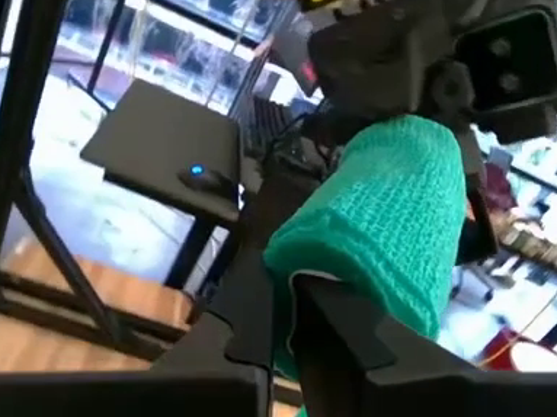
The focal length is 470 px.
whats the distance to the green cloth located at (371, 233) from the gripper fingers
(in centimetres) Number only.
2.4
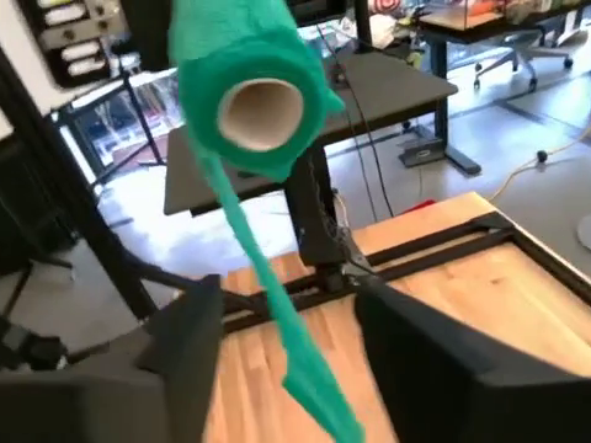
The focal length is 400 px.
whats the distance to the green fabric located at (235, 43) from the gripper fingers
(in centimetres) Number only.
6.3
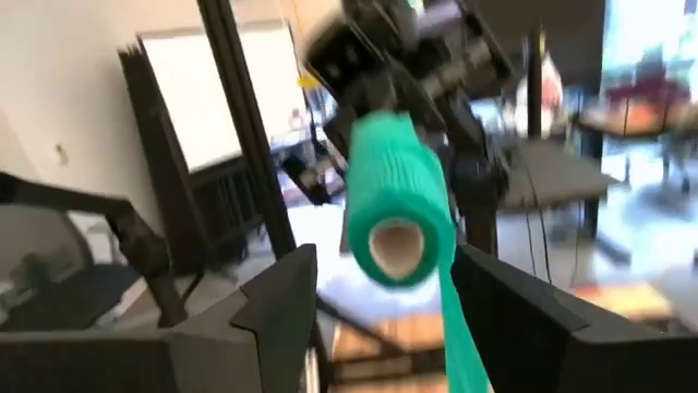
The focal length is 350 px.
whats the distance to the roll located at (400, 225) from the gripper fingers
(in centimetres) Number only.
1.4
